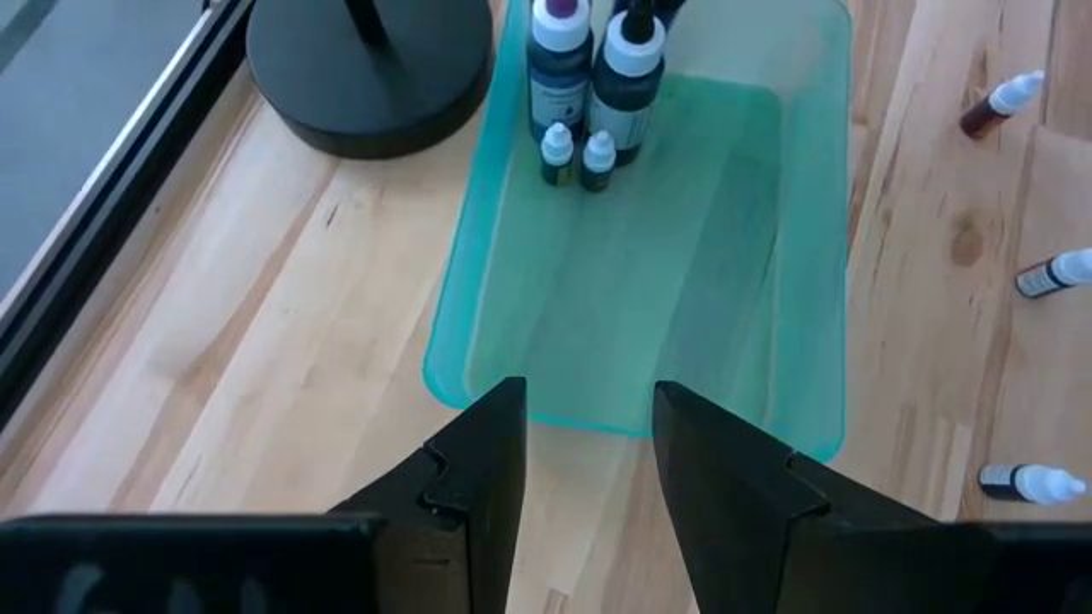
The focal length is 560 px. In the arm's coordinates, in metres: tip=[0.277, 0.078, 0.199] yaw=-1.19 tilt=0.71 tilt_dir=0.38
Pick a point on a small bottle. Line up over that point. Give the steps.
Small bottle: at (1014, 92)
Where the gripper would land: (571, 481)
Gap right in the picture ≈ 0.260 m
Gap up in the picture ≈ 0.211 m
Picture right, in the arm's axes = (cos(yaw), sin(yaw)) = (cos(-1.19), sin(-1.19)) = (0.372, -0.928)
Picture up, in the arm's axes = (-sin(yaw), cos(yaw)) = (0.928, 0.372)
Move = gap right × picture right + gap up × picture up = 0.260 × (0.372, -0.928) + 0.211 × (0.928, 0.372) = (0.293, -0.163) m
New position = tip + move = (0.277, 0.078) + (0.293, -0.163) = (0.570, -0.085) m
Length of the move = √(0.293² + (-0.163)²) = 0.335 m
Already lined up (within 0.02 m)? 0.335 ≥ 0.02, so no
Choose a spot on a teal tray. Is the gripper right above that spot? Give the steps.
Teal tray: at (666, 278)
Where the gripper would land: (571, 481)
Gap right in the picture ≈ 0.057 m
Gap up in the picture ≈ 0.113 m
Picture right, in the arm's axes = (cos(yaw), sin(yaw)) = (cos(-1.19), sin(-1.19)) = (0.372, -0.928)
Picture up, in the arm's axes = (-sin(yaw), cos(yaw)) = (0.928, 0.372)
Move = gap right × picture right + gap up × picture up = 0.057 × (0.372, -0.928) + 0.113 × (0.928, 0.372) = (0.126, -0.011) m
New position = tip + move = (0.277, 0.078) + (0.126, -0.011) = (0.403, 0.067) m
Length of the move = √(0.126² + (-0.011)²) = 0.126 m
Lined up (within 0.02 m)? 0.126 ≥ 0.02, so no
